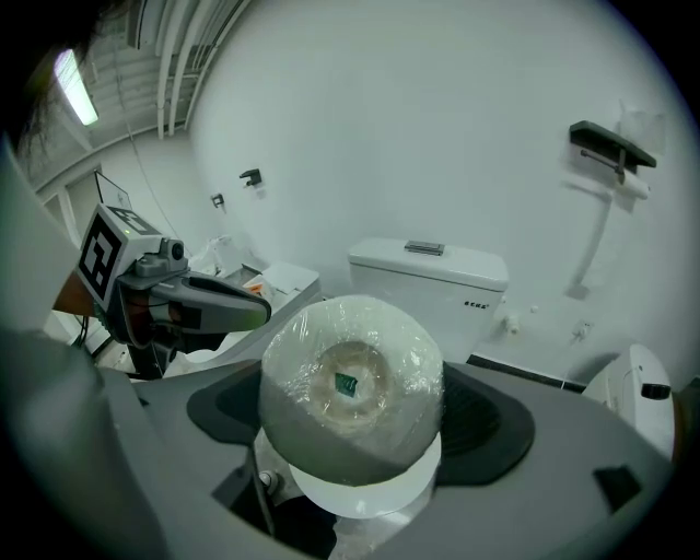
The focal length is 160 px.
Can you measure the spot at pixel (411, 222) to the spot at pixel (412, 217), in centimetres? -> 2.2
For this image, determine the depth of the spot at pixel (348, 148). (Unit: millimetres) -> 581
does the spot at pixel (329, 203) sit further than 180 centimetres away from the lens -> No.
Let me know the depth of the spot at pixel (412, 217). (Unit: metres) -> 0.596
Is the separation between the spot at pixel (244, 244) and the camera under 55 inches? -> No.
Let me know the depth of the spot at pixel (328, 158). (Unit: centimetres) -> 65.3
